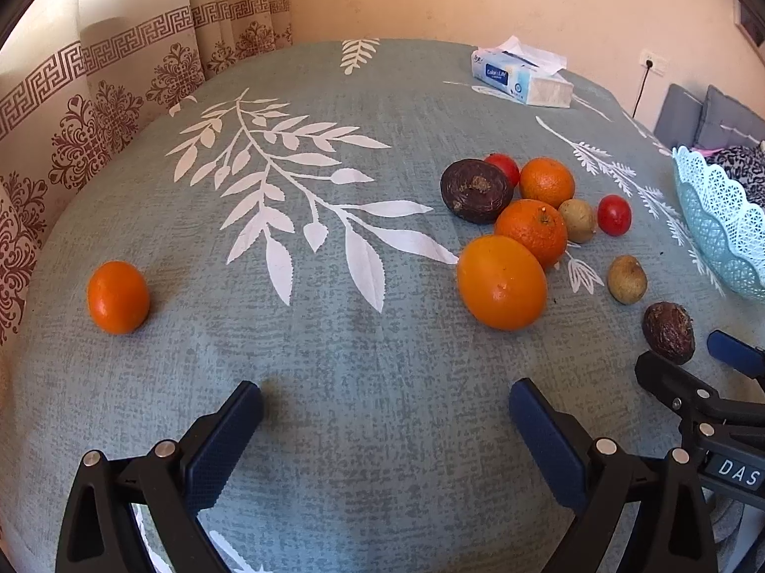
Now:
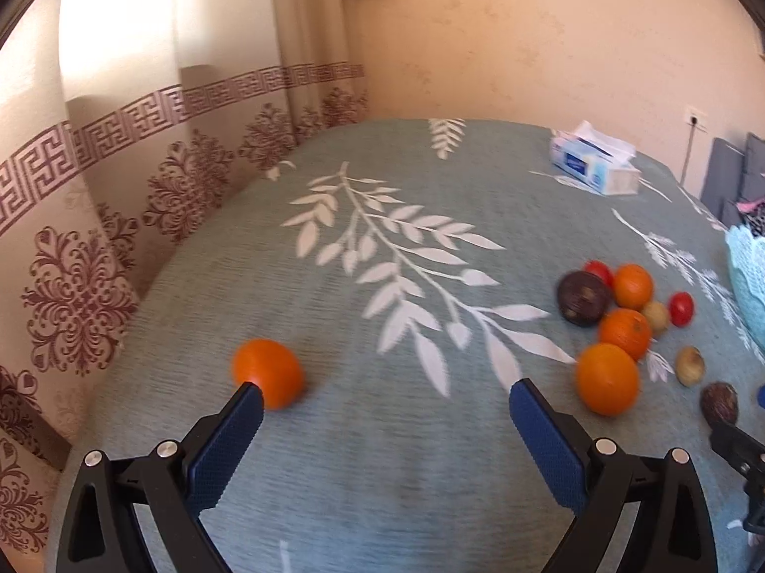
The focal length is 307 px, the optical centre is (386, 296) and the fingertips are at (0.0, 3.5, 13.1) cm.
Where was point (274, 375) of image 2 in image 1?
[119, 296]
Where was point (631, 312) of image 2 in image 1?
[536, 202]
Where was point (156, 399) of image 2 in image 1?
[43, 345]
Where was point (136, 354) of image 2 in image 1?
[33, 307]
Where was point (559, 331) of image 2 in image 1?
[443, 227]
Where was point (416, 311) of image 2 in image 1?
[273, 216]
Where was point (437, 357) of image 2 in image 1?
[285, 261]
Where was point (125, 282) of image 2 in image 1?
[27, 241]
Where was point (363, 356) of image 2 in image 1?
[211, 268]
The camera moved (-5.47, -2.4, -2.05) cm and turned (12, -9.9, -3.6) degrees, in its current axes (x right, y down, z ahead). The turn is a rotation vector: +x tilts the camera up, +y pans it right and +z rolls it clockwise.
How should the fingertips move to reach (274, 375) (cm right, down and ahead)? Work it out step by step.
Same point in image 1: (119, 296)
Lens distortion: too large to triangulate
Depth by eye ≈ 14.3 cm
Right of the camera ≈ -5.6 cm
Down from the camera ≈ 3.9 cm
Offset = (right, down, depth) − fingertips = (-5.6, 3.9, 14.3) − (0.0, 3.5, 13.1) = (-5.6, 0.4, 1.2) cm
Between the fingers? no
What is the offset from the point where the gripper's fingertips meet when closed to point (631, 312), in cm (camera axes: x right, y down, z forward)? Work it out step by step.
Same point in image 1: (536, 202)
Lens distortion: too large to triangulate
Depth by eye ≈ 14.8 cm
Right of the camera ≈ 15.5 cm
Down from the camera ≈ 1.0 cm
Offset = (right, down, depth) − fingertips = (15.5, 1.0, 14.8) − (0.0, 3.5, 13.1) = (15.5, -2.5, 1.7) cm
Between the fingers? no
